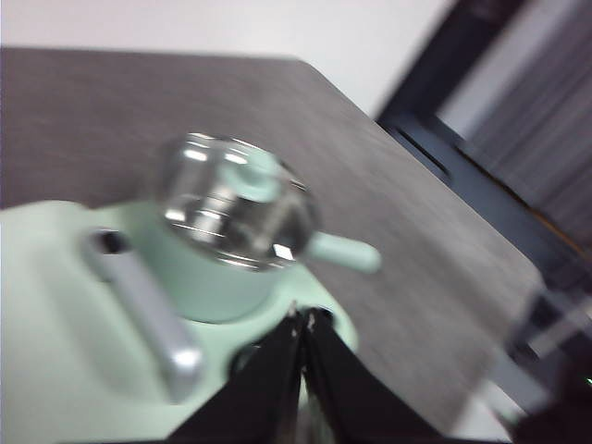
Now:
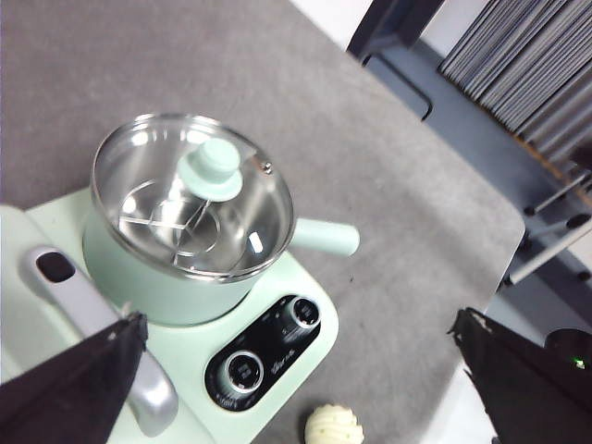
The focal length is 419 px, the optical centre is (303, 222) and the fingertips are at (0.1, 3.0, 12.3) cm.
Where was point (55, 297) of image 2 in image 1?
[111, 270]
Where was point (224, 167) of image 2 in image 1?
[267, 172]
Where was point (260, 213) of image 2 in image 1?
[287, 224]
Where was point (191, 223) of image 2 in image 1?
[225, 233]
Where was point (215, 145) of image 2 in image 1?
[258, 156]
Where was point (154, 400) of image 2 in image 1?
[183, 361]
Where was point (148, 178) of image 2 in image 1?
[192, 191]
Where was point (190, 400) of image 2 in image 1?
[211, 383]
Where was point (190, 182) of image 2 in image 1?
[232, 186]
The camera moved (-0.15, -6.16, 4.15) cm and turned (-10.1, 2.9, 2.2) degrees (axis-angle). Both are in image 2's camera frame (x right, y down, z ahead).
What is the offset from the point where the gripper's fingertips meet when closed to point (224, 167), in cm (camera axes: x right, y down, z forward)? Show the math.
Same point in image 1: (267, 172)
Lens distortion: small
Without the rotation = (267, 172) rotated by (10.1, -2.9, -2.2) degrees = (240, 96)
Shift in y = 96 − 167 = -71 px
Pixels from centre = 96 − 222 = -126 px
Depth = (focal length × move down − pixels from centre × move ahead) / shift = (419 × (-6.16) − (-126) × 4.15) / (-71) = (-2581.04 − (-522.9)) / (-71) = -2058.14 / (-71) = 29.0 cm
Right of the camera = (x − centre x) × depth / focal length = (224 − 303) × 29.0 / 419 = -5.5 cm
Down from the camera = (y − centre y) × depth / focal length = (167 − 222) × 29.0 / 419 = -3.8 cm
Offset = (right, down, depth) − fingertips = (-5.5, -3.8, 29.0) − (0.1, 3.0, 12.3) = (-5.6, -6.8, 16.7) cm
Is that point where the fingertips would close? no
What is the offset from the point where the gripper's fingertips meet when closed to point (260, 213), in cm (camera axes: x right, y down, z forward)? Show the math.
Same point in image 1: (287, 224)
Lens distortion: small
Without the rotation = (287, 224) rotated by (10.1, -2.9, -2.2) degrees = (264, 150)
Shift in y = 150 − 213 = -63 px
Pixels from centre = 150 − 222 = -72 px
Depth = (focal length × move down − pixels from centre × move ahead) / shift = (419 × (-6.16) − (-72) × 4.15) / (-63) = (-2581.04 − (-298.8)) / (-63) = -2282.24 / (-63) = 36.2 cm
Right of the camera = (x − centre x) × depth / focal length = (260 − 303) × 36.2 / 419 = -3.7 cm
Down from the camera = (y − centre y) × depth / focal length = (213 − 222) × 36.2 / 419 = -0.8 cm
Offset = (right, down, depth) − fingertips = (-3.7, -0.8, 36.2) − (0.1, 3.0, 12.3) = (-3.8, -3.8, 23.9) cm
Is that point where the fingertips would close? no
